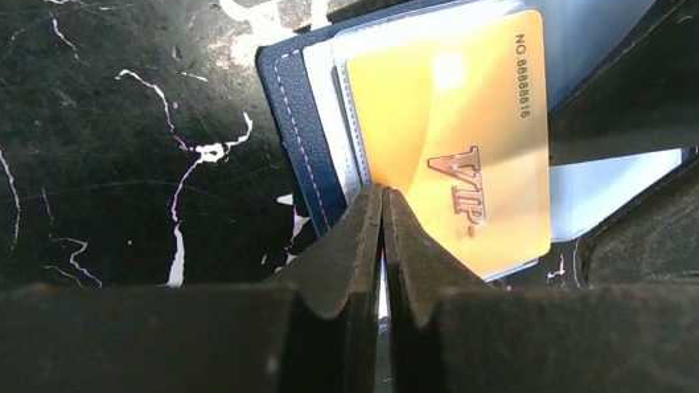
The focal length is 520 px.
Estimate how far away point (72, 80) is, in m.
0.11
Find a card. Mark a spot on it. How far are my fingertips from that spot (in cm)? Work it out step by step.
Where the fingertips would meet: pixel (381, 198), depth ≈ 14.9 cm
Card: pixel (448, 103), depth ≈ 14.2 cm
Forward = object depth - fingertip depth = 14.2 - 14.9 = -0.7 cm
Right of the fingertips ≈ 1.8 cm
Down from the fingertips ≈ -2.7 cm
Straight-line distance = √(forward² + right² + down²) = √((-0.7)² + 1.8² + (-2.7)²) = 3.3 cm
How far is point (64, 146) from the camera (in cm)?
11.0
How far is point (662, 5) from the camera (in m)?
0.14
